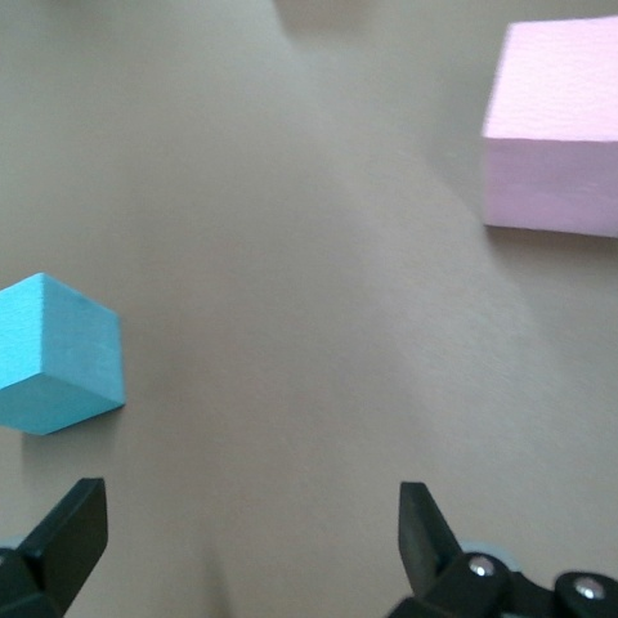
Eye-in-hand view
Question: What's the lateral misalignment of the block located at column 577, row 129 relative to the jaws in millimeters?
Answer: right by 119

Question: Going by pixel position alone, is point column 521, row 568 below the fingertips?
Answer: yes

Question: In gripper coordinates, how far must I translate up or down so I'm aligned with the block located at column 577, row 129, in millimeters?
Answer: up by 125

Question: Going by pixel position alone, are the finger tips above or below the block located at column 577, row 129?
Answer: below

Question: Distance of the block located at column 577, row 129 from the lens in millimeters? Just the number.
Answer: 186

